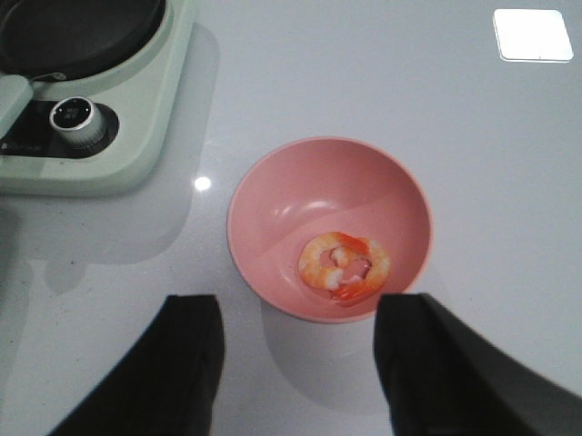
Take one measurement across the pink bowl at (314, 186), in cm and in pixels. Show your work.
Real size ≈ 13.3 cm
Opposite edges: (248, 283), (409, 173)
Size in pixels = sqrt((409 - 248)^2 + (283 - 173)^2) = 195 px
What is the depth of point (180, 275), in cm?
34.2
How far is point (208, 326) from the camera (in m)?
0.10
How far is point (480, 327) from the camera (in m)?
0.32
